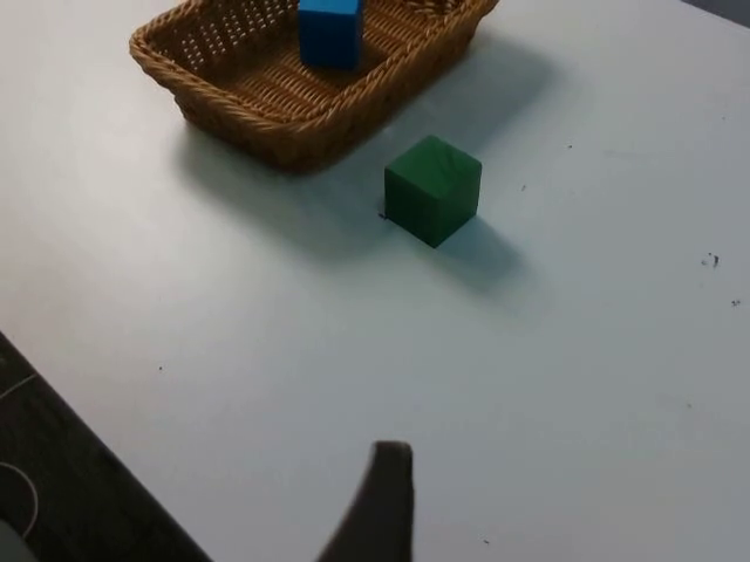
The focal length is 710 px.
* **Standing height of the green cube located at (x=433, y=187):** 5 centimeters
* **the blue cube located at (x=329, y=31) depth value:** 61 centimeters
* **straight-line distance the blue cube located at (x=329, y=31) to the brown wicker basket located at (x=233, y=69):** 9 centimeters
